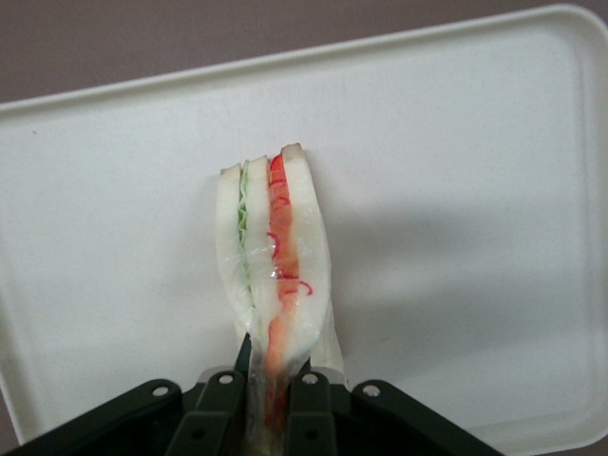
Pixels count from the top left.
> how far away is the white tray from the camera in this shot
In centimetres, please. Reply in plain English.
The camera depth at the white tray is 21.6 cm.
